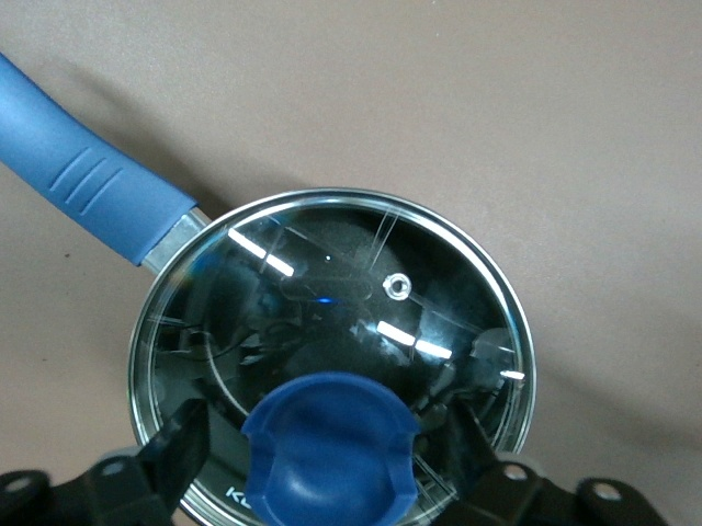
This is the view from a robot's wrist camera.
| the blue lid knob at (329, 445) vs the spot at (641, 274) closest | blue lid knob at (329, 445) |
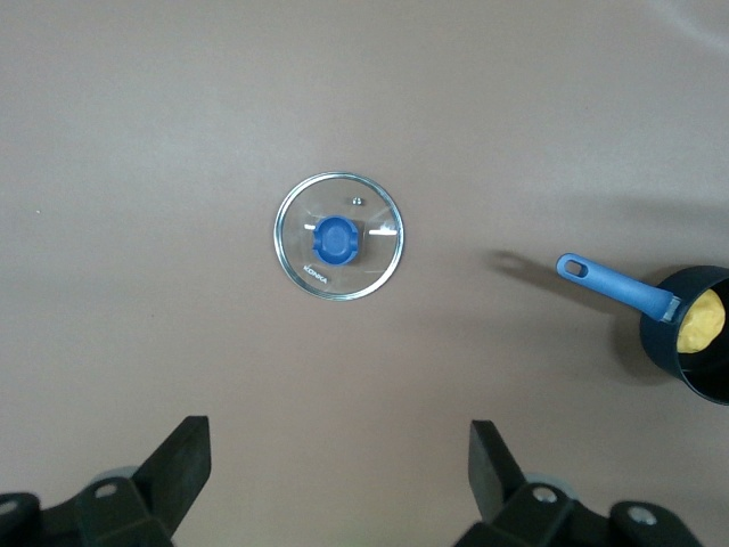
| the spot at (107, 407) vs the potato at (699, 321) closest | potato at (699, 321) |
